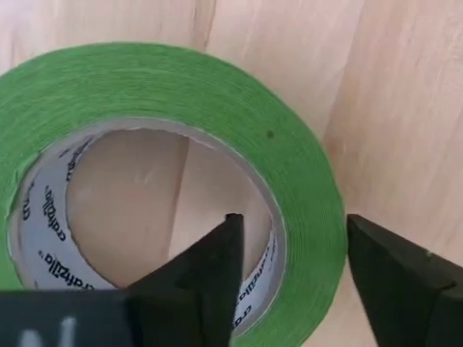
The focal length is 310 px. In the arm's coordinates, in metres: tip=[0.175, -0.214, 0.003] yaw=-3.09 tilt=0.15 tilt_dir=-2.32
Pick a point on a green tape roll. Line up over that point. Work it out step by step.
Green tape roll: at (87, 85)
Where the gripper would land: (297, 231)
Offset right in the image: about -0.058 m
Offset up in the image: about 0.049 m
Image right, in the arm's axes = (cos(yaw), sin(yaw)) = (cos(-3.09), sin(-3.09)) = (-0.999, -0.052)
Image up, in the arm's axes = (-sin(yaw), cos(yaw)) = (0.052, -0.999)
Move = offset right * image right + offset up * image up = -0.058 * (-0.999, -0.052) + 0.049 * (0.052, -0.999) = (0.060, -0.046) m
Goal = tip + move = (0.175, -0.214) + (0.060, -0.046) = (0.235, -0.260) m
Distance to move = sqrt(0.060^2 + (-0.046)^2) = 0.076 m
Already lined up (within 0.02 m)? 0.076 >= 0.02, so no
